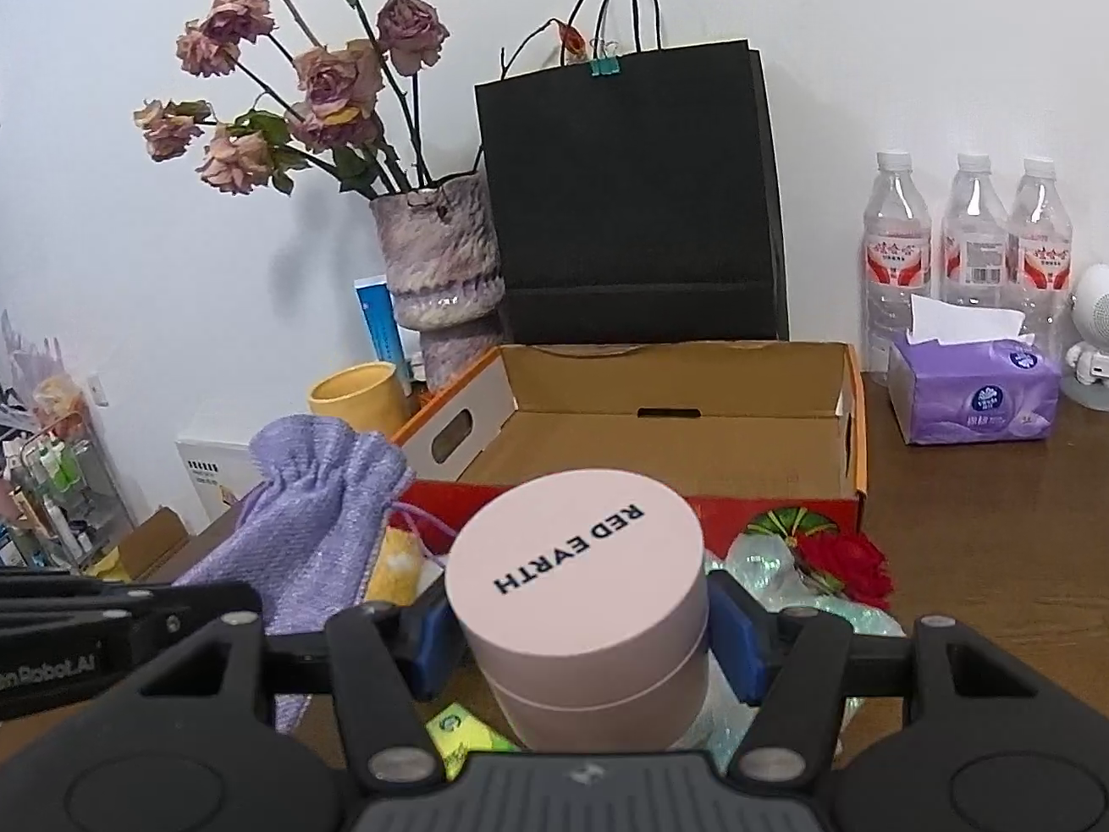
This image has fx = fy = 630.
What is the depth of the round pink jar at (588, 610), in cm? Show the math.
True size ≈ 4.7 cm
Opposite edges: (454, 613), (707, 608)
Size in pixels = √((707 - 454)² + (613 - 608)²) = 253 px
Distance from the camera = focal length · true size / size in pixels = 630 · 4.7 / 253 = 11.7 cm
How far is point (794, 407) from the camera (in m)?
0.532
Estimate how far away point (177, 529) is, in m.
1.321
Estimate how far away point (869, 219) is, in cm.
51.1
